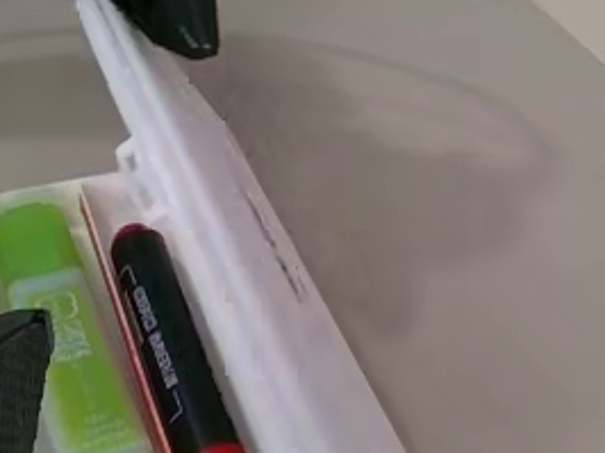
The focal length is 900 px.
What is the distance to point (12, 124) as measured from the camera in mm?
363

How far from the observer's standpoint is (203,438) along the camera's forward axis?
9.58 inches

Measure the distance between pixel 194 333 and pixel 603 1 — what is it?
34.3 centimetres

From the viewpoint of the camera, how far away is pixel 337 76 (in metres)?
0.417

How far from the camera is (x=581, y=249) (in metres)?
0.341

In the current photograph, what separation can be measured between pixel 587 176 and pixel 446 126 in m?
0.063

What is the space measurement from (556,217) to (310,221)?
3.84 inches

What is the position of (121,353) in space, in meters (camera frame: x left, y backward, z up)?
(0.056, -0.279, -0.040)

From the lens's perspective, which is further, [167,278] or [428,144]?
[428,144]

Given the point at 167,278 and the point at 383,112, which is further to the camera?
the point at 383,112

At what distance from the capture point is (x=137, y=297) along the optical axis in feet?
0.915

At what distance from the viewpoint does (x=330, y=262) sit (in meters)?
0.324

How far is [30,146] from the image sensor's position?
353 mm

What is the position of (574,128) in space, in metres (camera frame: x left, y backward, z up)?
(-0.121, -0.403, 0.043)

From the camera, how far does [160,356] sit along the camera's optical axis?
0.866 ft

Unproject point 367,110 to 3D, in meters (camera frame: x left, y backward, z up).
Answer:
(-0.028, -0.399, 0.051)

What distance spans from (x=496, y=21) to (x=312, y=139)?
0.153 m

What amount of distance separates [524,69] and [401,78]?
0.208ft

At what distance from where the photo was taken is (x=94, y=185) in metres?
0.317

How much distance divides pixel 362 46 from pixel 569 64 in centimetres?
10.2
